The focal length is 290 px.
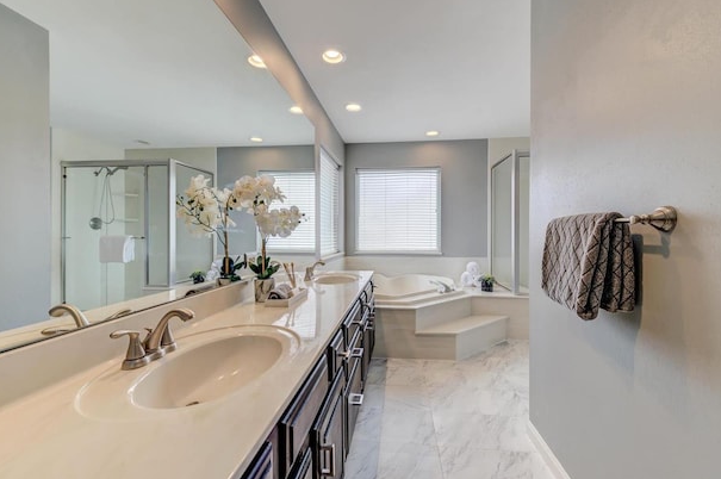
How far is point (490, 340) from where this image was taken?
310 centimetres

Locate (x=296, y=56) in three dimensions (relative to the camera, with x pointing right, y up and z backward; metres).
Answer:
(-0.46, 1.32, -2.13)

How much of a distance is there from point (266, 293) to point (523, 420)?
181 cm

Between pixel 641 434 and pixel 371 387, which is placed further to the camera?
pixel 371 387

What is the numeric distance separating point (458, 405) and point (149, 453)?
6.77 ft

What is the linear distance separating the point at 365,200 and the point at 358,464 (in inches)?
127

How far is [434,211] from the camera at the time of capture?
4.17 metres

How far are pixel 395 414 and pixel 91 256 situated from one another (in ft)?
6.17

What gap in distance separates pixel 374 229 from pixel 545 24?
3.07 m

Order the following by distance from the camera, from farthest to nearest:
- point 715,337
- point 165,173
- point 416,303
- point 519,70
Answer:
point 416,303 > point 519,70 > point 165,173 > point 715,337

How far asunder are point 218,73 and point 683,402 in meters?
2.11

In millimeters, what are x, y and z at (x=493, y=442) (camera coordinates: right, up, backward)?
(776, -1176, -1684)

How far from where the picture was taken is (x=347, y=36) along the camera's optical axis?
1905mm

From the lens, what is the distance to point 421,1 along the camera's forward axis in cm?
161

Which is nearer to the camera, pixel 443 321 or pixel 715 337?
pixel 715 337

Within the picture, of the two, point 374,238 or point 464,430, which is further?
point 374,238

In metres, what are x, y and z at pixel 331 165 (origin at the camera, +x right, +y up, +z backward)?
(-0.34, 0.89, -3.53)

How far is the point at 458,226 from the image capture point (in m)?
4.10

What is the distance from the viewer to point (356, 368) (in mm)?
1652

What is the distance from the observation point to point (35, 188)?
71cm

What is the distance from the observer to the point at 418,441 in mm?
1713

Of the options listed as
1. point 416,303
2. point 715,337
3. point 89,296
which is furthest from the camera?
point 416,303

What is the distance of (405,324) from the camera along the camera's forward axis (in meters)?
2.86
